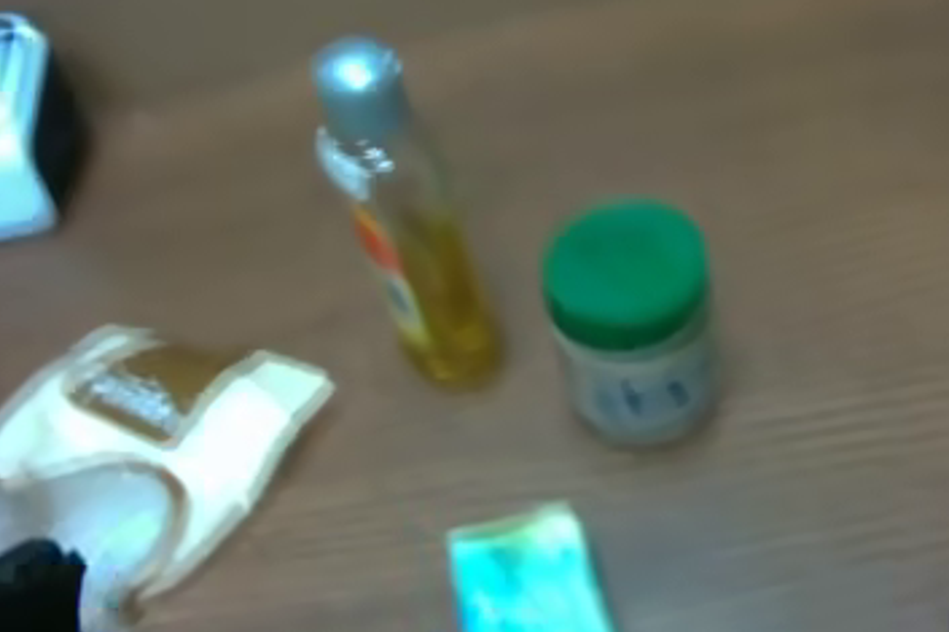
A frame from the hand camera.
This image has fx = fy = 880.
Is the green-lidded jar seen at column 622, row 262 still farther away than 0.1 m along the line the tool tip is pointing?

Yes.

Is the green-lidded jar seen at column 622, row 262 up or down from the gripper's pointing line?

Down.

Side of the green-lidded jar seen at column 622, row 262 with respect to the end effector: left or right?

Right.

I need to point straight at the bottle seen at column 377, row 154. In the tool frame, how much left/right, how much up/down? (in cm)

6.3 cm to the left, 2.5 cm down.

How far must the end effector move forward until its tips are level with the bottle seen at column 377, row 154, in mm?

244 mm.

